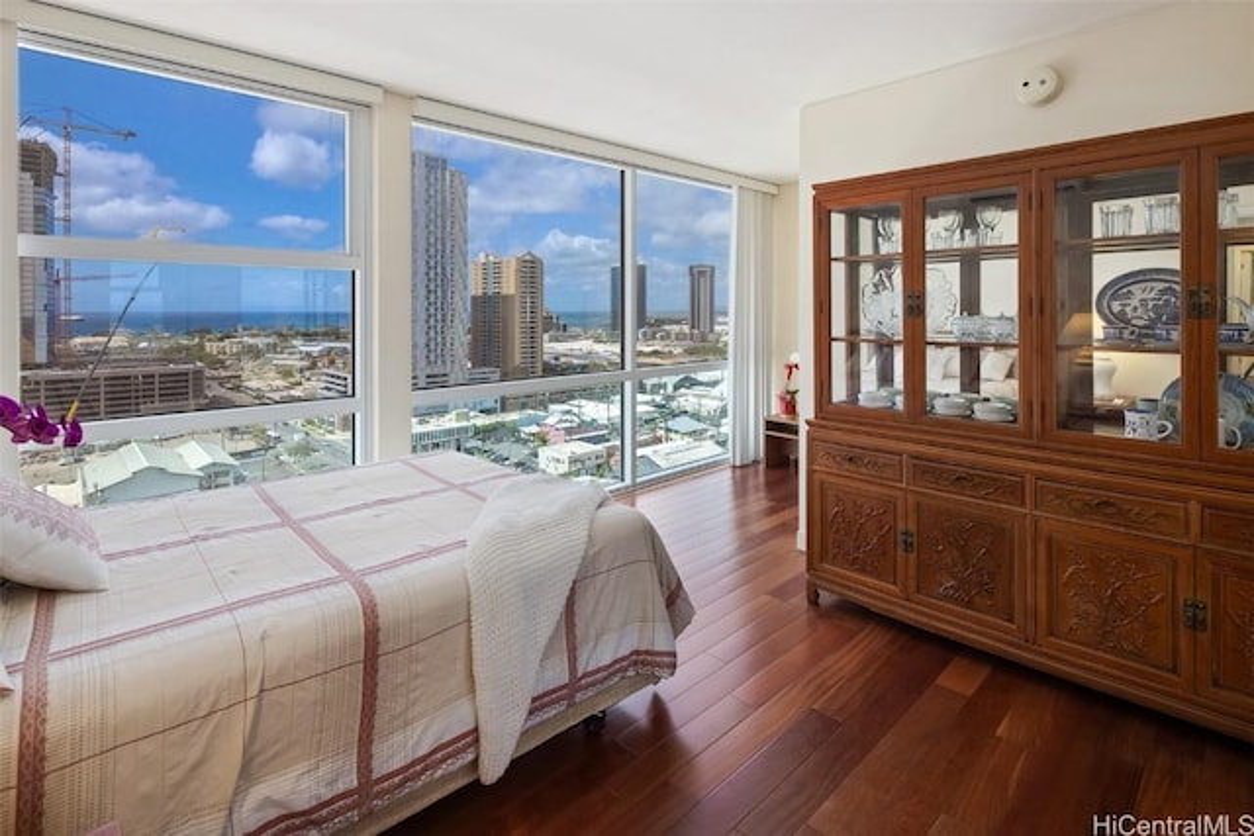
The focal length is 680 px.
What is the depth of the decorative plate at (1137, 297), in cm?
229.3
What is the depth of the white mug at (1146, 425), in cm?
224.4
